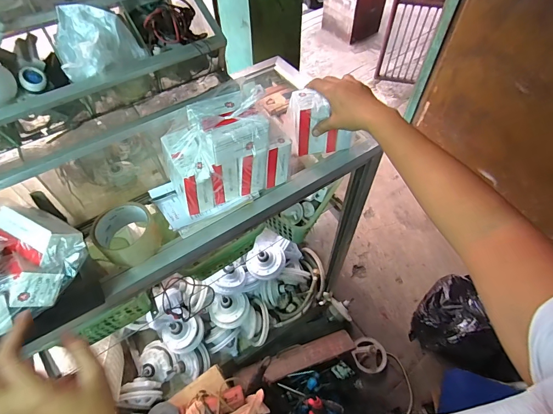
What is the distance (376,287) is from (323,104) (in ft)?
4.174

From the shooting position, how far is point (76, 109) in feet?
1.414

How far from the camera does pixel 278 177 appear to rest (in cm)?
55.6

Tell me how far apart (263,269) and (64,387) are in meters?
0.899

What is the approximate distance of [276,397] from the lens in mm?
1231

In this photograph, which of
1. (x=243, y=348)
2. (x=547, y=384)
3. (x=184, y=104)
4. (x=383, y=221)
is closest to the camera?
(x=547, y=384)

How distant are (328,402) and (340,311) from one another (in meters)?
0.368

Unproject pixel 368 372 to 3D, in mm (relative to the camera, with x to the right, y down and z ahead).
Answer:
(376, 675, 1313)

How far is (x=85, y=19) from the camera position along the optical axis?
40.0 centimetres

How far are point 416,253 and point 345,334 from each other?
657 mm

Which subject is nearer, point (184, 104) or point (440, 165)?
point (440, 165)

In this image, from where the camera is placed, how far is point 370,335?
1431mm

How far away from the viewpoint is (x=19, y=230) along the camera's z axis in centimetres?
38.4

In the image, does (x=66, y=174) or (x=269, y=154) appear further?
(x=66, y=174)

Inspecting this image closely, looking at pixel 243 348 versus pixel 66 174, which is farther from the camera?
pixel 243 348

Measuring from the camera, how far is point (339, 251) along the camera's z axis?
0.985 m

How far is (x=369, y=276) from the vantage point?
5.363ft

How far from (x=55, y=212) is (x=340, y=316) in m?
1.221

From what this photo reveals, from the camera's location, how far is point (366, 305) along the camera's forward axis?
1495 millimetres

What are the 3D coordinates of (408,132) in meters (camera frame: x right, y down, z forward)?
(0.178, -0.100, 0.434)

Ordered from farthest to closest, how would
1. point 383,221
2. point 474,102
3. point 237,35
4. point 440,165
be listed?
point 383,221 > point 474,102 > point 237,35 > point 440,165

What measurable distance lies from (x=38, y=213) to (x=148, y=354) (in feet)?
2.978

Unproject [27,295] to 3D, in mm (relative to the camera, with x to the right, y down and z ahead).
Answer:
(-282, 100, 366)
